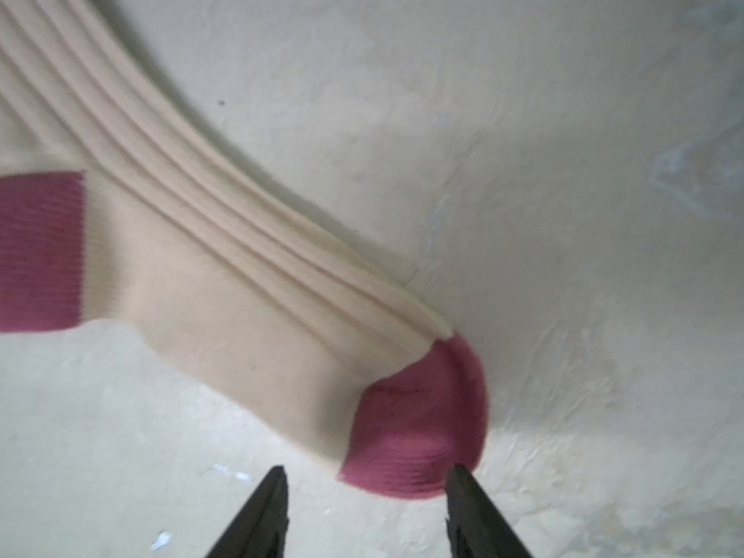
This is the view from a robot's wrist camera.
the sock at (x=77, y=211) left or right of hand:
left
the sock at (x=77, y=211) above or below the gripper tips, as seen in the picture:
above
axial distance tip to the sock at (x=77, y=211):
49 mm
